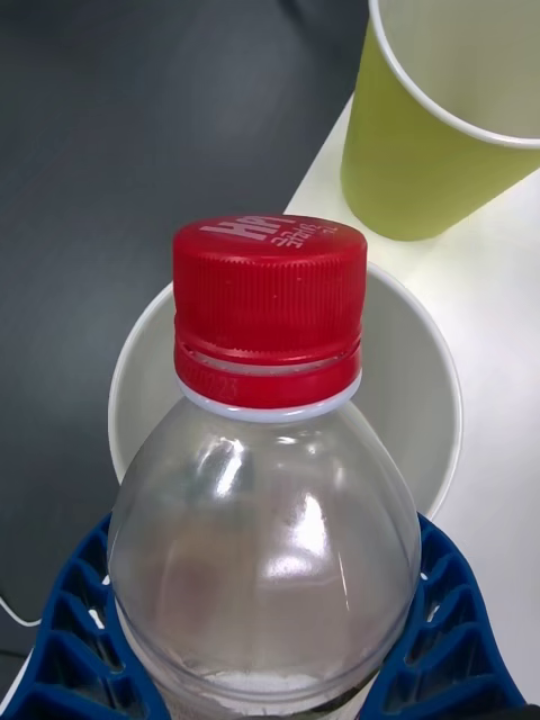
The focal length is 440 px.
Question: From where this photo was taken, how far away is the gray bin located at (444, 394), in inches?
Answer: Approximately 10.6 in

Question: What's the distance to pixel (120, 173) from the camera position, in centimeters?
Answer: Approximately 126.1 cm

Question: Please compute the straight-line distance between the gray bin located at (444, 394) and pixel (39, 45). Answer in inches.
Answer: Approximately 63.6 in

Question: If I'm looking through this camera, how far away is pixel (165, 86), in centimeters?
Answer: Approximately 128.8 cm

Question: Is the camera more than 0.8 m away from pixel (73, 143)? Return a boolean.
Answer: True

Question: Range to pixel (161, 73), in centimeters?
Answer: Approximately 129.2 cm

